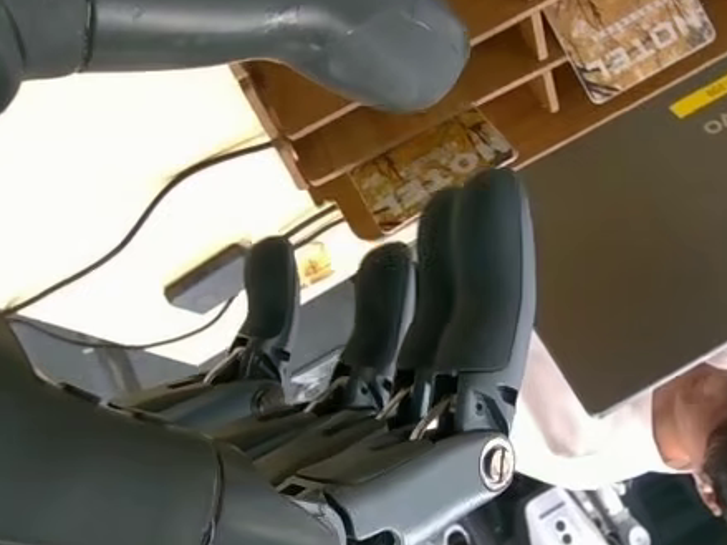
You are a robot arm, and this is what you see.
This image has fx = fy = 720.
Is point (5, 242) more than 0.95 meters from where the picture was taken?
no
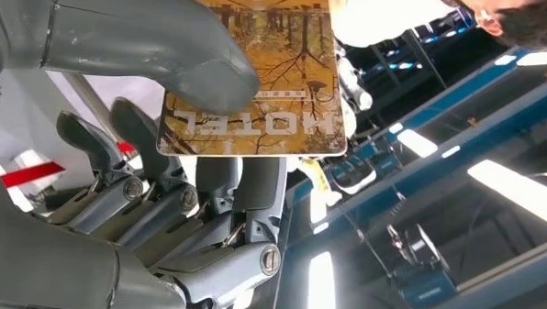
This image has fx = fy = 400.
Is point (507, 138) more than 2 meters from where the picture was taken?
yes
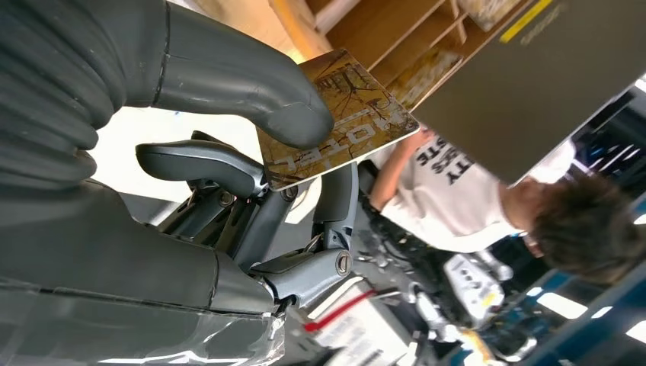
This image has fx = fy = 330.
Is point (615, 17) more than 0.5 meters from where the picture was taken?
no
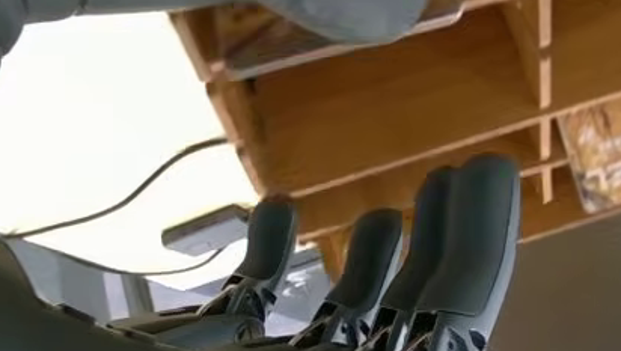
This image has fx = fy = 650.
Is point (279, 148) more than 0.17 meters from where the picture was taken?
yes
